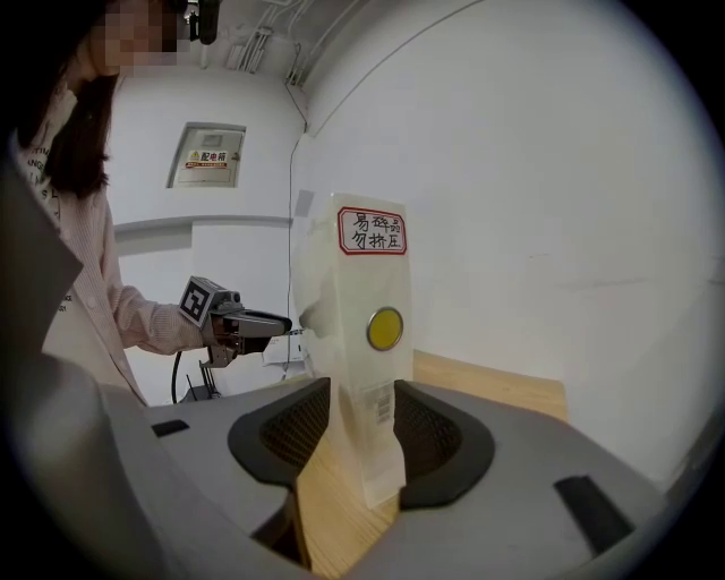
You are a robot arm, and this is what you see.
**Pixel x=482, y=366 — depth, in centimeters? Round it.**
About 41 centimeters

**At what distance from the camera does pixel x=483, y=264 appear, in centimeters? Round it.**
About 40 centimeters

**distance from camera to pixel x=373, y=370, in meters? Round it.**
About 0.11 meters

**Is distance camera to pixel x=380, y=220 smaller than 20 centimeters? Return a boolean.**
True

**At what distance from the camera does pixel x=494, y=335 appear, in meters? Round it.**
About 0.39 meters

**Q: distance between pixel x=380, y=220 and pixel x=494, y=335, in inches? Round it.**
About 18 inches

